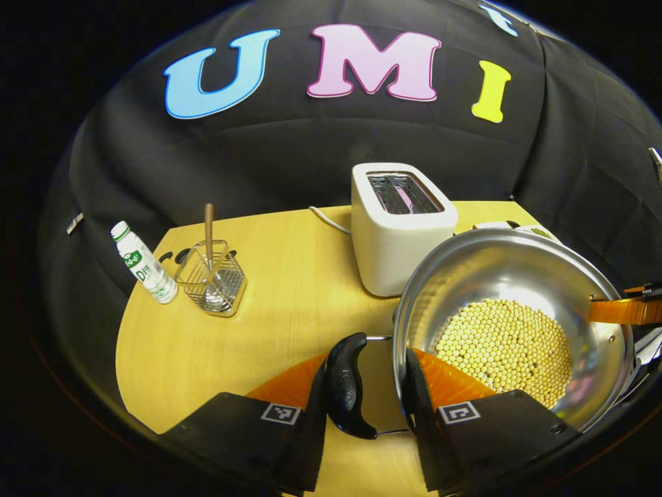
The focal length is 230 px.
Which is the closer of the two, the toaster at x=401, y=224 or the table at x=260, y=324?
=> toaster
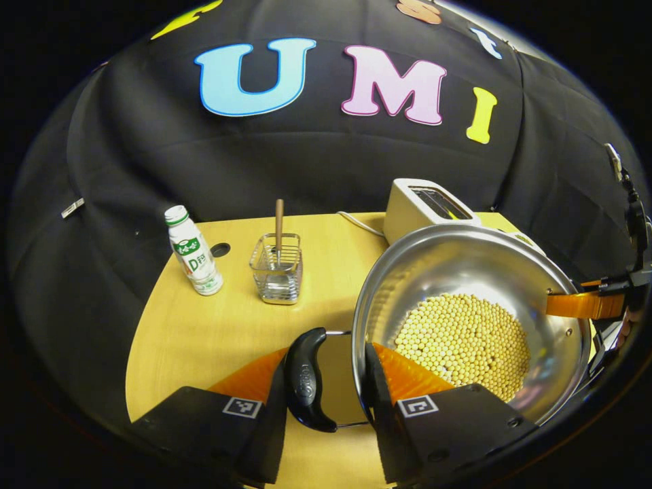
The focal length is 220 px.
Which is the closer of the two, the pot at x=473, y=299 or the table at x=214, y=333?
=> pot
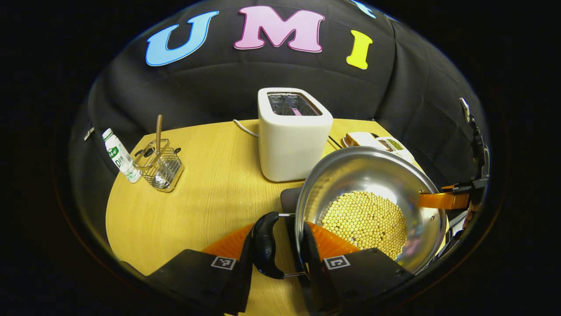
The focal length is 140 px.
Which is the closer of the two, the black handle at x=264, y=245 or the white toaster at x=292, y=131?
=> black handle
